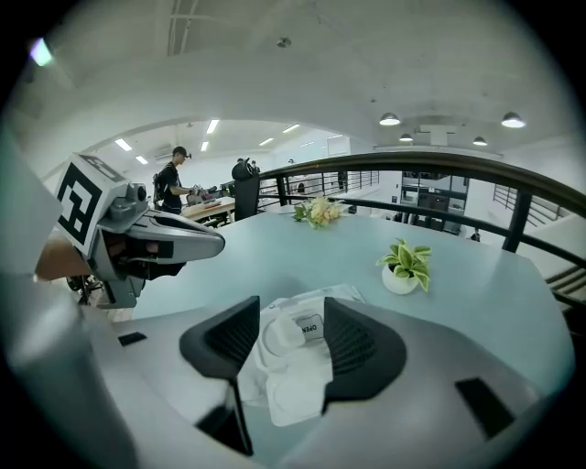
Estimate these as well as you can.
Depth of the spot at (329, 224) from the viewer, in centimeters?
50.2 cm

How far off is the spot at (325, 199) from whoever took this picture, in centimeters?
54.4 cm

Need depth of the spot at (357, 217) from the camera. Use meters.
0.544 m

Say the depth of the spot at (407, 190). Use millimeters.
5328 mm

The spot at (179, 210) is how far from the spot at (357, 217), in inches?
81.3 in

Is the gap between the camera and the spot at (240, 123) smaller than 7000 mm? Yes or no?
Yes

